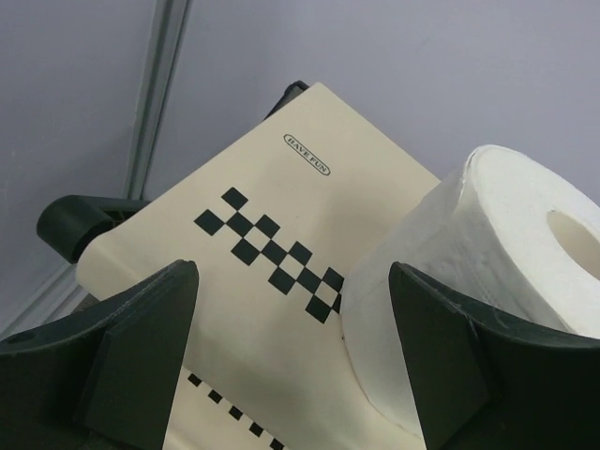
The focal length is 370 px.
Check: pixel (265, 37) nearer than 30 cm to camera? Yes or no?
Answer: No
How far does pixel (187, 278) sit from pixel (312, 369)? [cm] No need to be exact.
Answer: 8
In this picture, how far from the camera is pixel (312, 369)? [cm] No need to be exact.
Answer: 17
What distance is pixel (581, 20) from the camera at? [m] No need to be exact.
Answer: 0.34
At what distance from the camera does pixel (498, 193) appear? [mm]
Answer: 136
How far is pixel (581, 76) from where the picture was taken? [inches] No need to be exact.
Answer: 14
